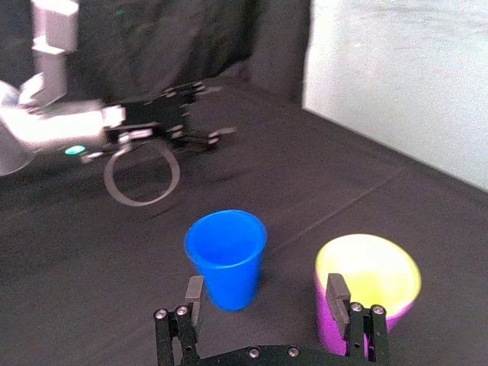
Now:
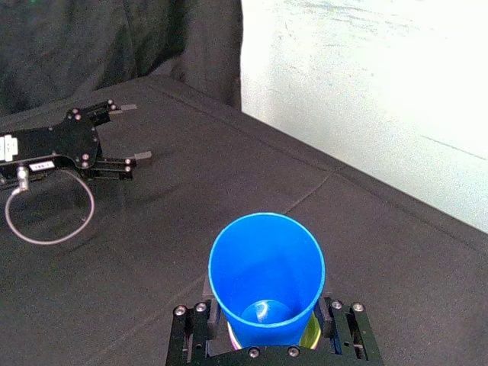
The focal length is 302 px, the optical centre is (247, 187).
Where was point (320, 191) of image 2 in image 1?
[391, 182]
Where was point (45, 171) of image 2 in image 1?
[142, 140]
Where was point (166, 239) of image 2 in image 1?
hidden
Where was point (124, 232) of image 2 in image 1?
[200, 205]
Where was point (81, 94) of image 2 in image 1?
[158, 91]
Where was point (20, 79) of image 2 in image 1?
[110, 75]
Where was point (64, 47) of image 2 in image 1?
[149, 47]
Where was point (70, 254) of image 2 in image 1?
[153, 219]
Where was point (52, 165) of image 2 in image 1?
[150, 133]
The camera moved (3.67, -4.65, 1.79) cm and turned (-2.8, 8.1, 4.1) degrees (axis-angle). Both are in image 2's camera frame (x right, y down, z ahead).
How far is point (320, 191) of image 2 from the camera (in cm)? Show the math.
Match in image 1: (391, 182)
Lens distortion: small
Without the rotation = (391, 182) rotated by (2.8, -8.1, -4.1) degrees = (341, 160)
Shift in y = 160 - 191 = -31 px
Pixels from centre = 160 - 187 = -27 px
Depth = (focal length · move down - pixels from centre · move ahead) / shift = (302 · (-4.65) - (-27) · 1.79) / (-31) = (-1404.3 - (-48.33)) / (-31) = -1355.97 / (-31) = 43.7 cm
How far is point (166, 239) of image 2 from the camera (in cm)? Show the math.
Match in image 1: hidden, so can't triangulate
Estimated depth ≈ 37.5 cm
